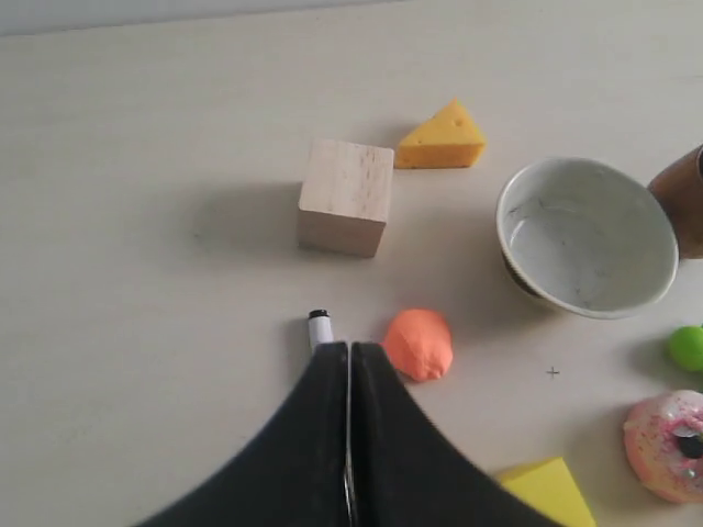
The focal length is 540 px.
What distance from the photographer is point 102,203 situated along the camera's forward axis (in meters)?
0.415

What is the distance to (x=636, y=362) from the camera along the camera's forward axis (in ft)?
1.309

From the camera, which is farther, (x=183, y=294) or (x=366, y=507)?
(x=183, y=294)

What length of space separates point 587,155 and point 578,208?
0.249 feet

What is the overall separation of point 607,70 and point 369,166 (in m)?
0.300

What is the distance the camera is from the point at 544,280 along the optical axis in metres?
0.414

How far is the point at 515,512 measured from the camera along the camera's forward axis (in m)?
0.061

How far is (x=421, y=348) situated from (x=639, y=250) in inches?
7.05

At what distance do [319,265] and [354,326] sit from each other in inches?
2.14

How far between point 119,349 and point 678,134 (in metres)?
0.505

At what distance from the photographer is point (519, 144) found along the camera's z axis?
47.8 cm

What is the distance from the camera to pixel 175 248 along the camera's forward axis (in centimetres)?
40.4

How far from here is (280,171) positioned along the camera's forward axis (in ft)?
1.454

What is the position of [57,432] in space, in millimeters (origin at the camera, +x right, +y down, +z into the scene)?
(-182, 120, 341)

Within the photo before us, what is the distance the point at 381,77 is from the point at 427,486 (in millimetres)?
469

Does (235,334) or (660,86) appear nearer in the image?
(235,334)

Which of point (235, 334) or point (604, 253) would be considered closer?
point (235, 334)

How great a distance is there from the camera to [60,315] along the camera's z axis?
0.374 metres

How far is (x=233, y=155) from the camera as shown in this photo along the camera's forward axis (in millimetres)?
446

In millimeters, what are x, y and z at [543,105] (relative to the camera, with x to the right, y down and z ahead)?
(178, -123, 501)

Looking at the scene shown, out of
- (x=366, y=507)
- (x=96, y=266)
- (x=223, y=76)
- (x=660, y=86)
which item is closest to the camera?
(x=366, y=507)

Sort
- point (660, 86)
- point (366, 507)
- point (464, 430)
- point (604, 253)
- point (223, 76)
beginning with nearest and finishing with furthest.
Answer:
point (366, 507) < point (464, 430) < point (604, 253) < point (223, 76) < point (660, 86)

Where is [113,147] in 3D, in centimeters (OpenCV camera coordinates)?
(-19.0, -7.4, 43.8)
